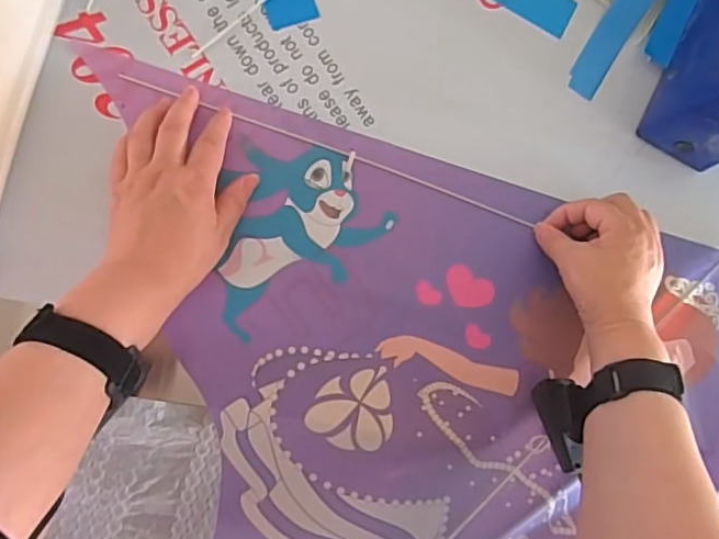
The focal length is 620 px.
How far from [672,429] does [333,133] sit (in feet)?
1.071

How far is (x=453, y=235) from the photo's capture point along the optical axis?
0.506 m

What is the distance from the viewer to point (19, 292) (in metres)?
0.465

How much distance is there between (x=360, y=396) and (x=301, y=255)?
0.395 ft

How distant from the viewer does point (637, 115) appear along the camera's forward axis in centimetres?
53.1

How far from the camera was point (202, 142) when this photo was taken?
0.457 metres

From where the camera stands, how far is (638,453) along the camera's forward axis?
37.7cm

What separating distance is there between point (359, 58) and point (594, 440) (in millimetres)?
346

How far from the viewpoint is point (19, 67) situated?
468 millimetres

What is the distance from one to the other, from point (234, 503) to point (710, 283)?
1.402ft

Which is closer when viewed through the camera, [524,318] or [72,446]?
[72,446]

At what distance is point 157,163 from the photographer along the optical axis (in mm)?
443

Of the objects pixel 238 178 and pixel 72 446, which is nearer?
pixel 72 446

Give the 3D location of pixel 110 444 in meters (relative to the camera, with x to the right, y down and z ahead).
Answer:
(-0.342, 0.242, 0.859)

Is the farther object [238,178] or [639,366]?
[238,178]

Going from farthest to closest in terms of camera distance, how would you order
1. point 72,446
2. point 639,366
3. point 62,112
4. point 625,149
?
point 625,149, point 62,112, point 639,366, point 72,446

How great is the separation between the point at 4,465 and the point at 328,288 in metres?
0.247

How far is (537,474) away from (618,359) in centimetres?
11.5

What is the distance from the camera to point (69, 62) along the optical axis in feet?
1.579

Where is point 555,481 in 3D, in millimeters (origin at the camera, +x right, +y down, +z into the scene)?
(149, 160, 458)

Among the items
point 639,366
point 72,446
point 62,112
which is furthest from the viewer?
point 62,112

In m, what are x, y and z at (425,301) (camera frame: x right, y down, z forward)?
(0.054, 0.026, 0.496)

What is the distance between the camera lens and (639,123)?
52.8 centimetres
